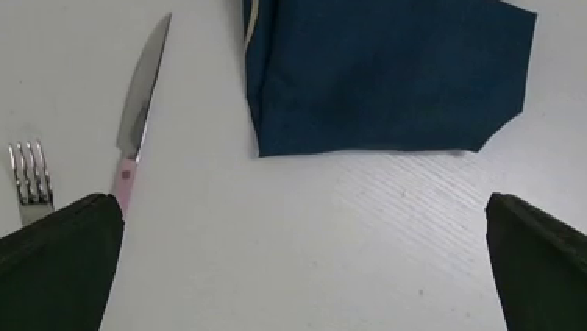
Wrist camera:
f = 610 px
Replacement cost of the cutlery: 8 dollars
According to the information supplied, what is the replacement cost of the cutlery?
8 dollars

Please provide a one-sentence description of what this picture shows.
The picture shows a fork, a knife with a pink handle and a piece of dark blue fabric on a white surface, with two dark gripper fingers visible at the lower left and lower right.

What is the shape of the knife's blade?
Long, tapering to a point

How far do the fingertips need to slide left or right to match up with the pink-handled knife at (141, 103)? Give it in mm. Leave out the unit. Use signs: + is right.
-137

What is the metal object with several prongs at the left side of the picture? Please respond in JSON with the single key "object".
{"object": "fork"}

